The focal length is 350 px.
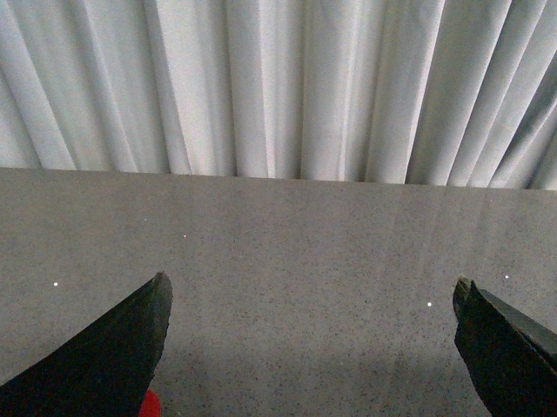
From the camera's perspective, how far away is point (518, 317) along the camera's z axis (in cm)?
8.1

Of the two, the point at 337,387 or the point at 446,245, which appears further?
the point at 446,245

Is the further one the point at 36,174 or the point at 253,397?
the point at 36,174

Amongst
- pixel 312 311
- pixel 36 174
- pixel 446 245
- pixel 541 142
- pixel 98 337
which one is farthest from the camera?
pixel 36 174

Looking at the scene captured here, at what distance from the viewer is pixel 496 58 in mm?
537

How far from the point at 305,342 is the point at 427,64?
18.42 inches

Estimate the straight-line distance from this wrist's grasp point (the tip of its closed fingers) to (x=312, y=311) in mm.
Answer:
321

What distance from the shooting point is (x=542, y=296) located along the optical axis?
431 mm

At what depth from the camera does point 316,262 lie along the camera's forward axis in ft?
1.587

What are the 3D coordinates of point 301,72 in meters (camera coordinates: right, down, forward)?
(0.042, -0.253, 0.619)

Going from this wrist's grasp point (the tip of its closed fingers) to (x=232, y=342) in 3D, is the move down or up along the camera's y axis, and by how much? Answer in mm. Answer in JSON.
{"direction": "down", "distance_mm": 116}

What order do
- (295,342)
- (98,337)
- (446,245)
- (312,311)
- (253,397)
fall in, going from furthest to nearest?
(446,245) > (312,311) > (295,342) > (253,397) > (98,337)

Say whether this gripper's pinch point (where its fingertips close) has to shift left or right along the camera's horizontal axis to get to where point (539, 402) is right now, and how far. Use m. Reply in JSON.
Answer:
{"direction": "right", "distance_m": 0.044}

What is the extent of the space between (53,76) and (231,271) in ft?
1.653

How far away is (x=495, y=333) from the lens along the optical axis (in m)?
0.081

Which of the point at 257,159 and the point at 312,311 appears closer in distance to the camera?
the point at 312,311

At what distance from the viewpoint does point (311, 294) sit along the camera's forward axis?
43.0cm

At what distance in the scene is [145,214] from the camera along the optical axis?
59.7 centimetres

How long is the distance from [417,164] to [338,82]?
243mm

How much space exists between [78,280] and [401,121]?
22.34 inches

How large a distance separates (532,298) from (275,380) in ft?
1.107

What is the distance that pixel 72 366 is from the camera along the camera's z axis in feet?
0.211

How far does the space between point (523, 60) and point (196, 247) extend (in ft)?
1.906

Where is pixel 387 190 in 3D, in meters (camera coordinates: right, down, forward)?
(0.214, -0.045, 0.679)

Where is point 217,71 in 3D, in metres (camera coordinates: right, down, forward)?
(-0.110, -0.255, 0.622)

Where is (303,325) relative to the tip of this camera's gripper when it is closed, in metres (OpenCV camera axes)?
(0.019, 0.104, 0.287)

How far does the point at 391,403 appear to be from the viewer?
310 mm
